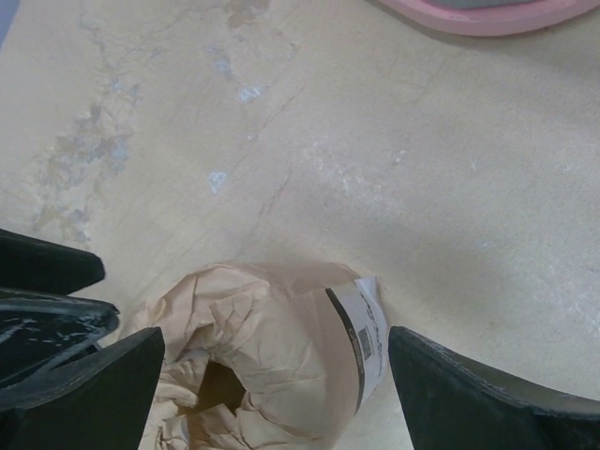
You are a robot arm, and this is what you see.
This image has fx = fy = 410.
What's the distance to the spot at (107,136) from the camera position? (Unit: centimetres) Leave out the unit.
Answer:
36
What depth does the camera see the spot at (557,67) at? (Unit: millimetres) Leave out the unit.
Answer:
232
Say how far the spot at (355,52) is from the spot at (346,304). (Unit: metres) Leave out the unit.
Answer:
0.18
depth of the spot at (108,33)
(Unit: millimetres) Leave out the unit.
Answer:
371
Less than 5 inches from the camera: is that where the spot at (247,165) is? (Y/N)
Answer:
N.
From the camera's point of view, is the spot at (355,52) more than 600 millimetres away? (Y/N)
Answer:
N.
